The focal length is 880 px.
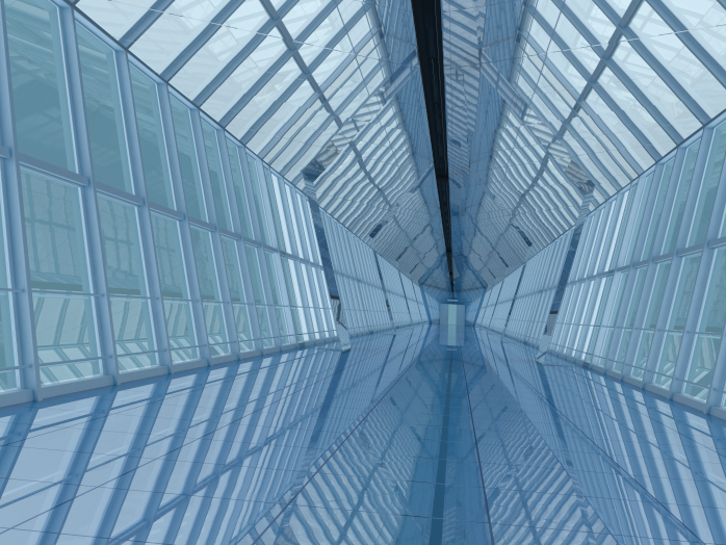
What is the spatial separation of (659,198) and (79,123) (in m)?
26.5

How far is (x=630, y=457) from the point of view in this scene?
299 inches

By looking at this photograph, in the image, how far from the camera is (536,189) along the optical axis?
21.8m

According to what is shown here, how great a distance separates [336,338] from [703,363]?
34.1 feet

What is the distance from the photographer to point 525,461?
23.0 ft

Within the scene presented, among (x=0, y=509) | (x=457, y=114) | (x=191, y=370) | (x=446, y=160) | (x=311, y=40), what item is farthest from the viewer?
(x=446, y=160)

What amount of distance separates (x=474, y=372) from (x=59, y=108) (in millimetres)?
23316

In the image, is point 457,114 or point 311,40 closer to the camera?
point 311,40

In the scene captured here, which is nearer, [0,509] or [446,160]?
[0,509]

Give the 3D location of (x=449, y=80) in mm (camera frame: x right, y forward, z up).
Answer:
(1029, 10216, 2195)

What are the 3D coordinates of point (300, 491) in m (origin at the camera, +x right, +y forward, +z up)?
(-0.35, 5.35, -1.13)

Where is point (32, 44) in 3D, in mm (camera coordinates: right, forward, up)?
(-14171, 36470, 9446)

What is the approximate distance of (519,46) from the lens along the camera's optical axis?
361 inches

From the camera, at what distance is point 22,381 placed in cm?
860

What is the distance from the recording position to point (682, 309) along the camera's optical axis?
2753 centimetres

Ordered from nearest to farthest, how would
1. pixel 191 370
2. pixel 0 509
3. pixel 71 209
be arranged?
pixel 0 509 → pixel 191 370 → pixel 71 209

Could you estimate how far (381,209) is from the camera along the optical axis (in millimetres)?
28022

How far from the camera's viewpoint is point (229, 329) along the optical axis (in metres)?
16.6

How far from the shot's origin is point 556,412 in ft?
35.5

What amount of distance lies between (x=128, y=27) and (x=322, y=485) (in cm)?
777

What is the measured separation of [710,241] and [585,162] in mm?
4960

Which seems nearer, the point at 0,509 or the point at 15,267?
the point at 0,509

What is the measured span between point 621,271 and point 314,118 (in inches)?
399
